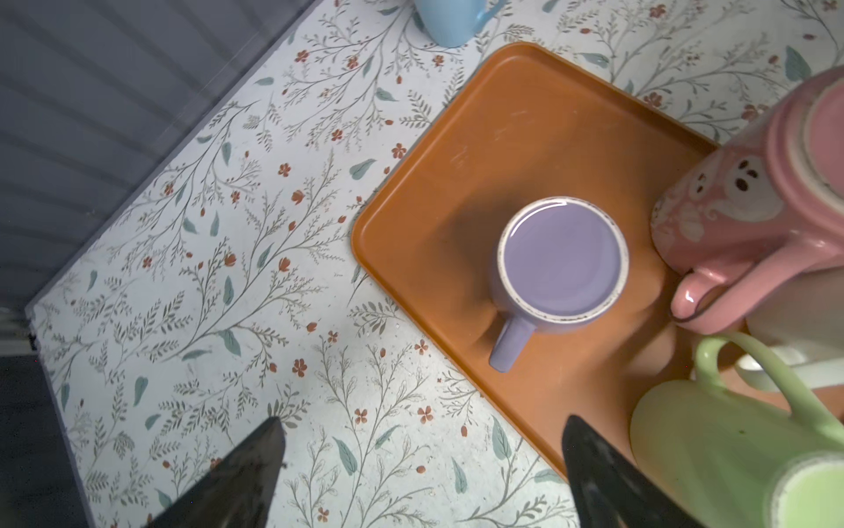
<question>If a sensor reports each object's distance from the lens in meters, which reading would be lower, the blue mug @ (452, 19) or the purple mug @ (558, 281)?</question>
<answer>The purple mug</answer>
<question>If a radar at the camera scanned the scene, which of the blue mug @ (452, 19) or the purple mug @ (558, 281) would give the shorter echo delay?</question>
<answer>The purple mug</answer>
